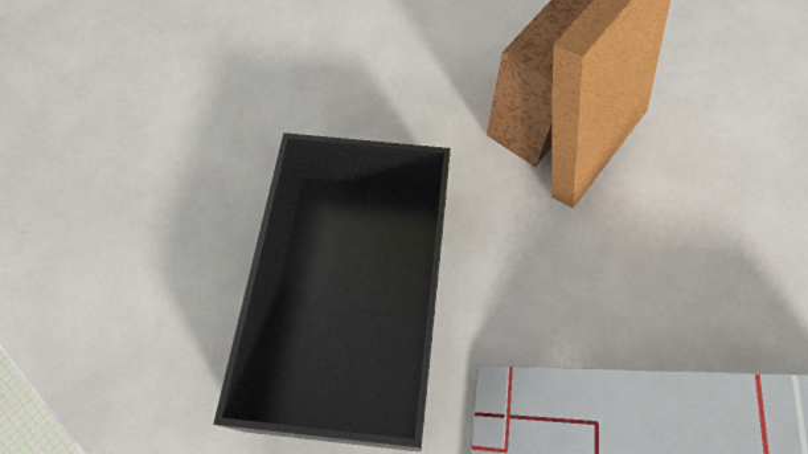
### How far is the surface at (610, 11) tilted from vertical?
77°.

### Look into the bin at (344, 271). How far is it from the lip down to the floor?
3.8 centimeters.

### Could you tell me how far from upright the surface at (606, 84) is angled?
13°.

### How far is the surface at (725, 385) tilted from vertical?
62°.

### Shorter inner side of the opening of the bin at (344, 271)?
7.2 centimeters.

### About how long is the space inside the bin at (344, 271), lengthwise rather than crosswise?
12.1 centimeters.

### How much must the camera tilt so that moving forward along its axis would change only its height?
23°.

